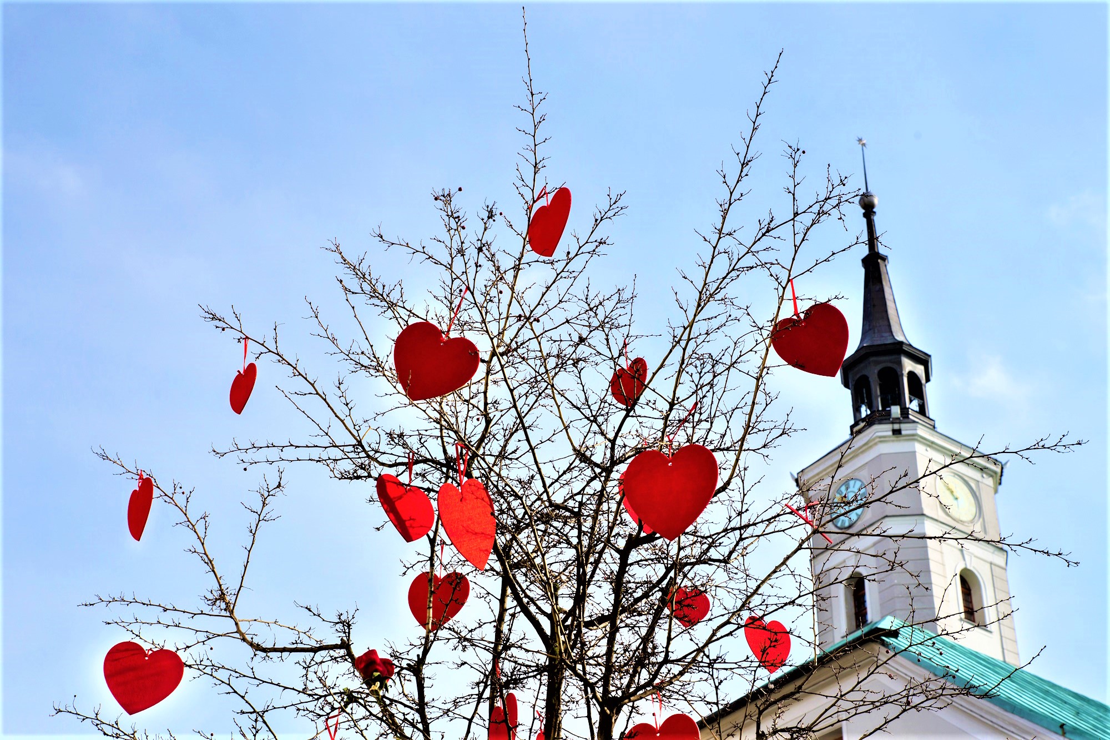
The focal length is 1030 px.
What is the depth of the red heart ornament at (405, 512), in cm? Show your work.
Edge pixels: (383, 473), (419, 538)
Real size ≈ 25.7 cm
Size in pixels = √((419 - 383)² + (538 - 473)²) = 74 px
Depth = focal length × real size / size in pixels = 1030 × 25.7 / 74 = 357.7 cm
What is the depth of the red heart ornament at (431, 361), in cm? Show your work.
Edge pixels: (393, 360), (479, 360)
Real size ≈ 28.9 cm
Size in pixels = 479 - 393 = 86 px
Depth = focal length × real size / size in pixels = 1030 × 28.9 / 86 = 346.1 cm
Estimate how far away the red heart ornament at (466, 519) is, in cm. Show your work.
Edge pixels: (467, 479), (482, 569)
Real size ≈ 28.6 cm
Size in pixels = √((482 - 467)² + (569 - 479)²) = 91 px
Depth = focal length × real size / size in pixels = 1030 × 28.6 / 91 = 323.7 cm
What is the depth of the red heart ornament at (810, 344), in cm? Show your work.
Edge pixels: (771, 339), (848, 339)
Real size ≈ 26.6 cm
Size in pixels = 848 - 771 = 77 px
Depth = focal length × real size / size in pixels = 1030 × 26.6 / 77 = 355.8 cm
